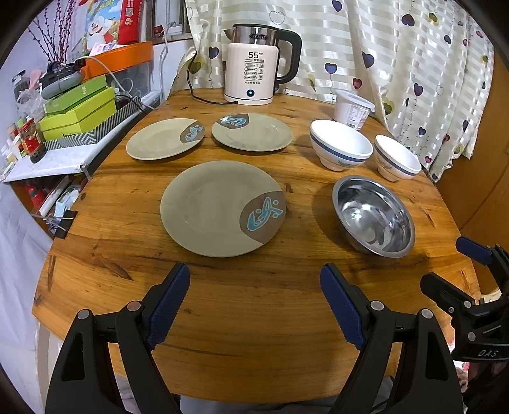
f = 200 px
[request] For a two-finger grasp, how wide is the plate at (219, 209), in inches?
[reply] 5.8 in.
[request] From the camera's point of view, which is nearer: the electric kettle or the plate at (219, 209)?
[reply] The plate.
[request] Distance from the steel bowl at (377, 223) to the electric kettle at (251, 82), in inches?
[reply] 17.4 in.
